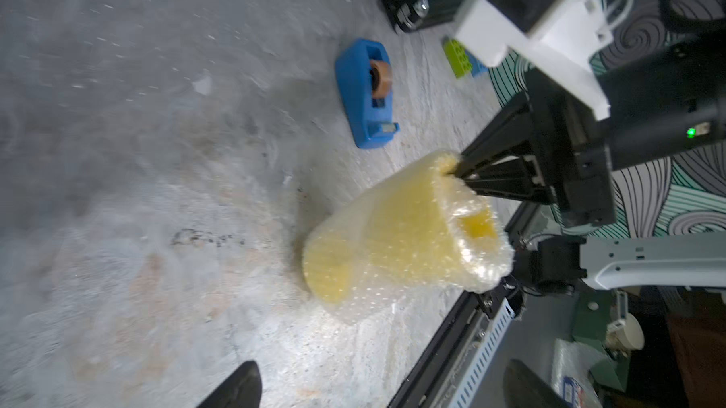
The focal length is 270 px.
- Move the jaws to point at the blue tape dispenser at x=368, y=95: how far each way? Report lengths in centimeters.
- 1.7 cm to the left, 6.1 cm up
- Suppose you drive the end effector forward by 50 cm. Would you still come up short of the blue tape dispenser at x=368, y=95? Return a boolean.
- False
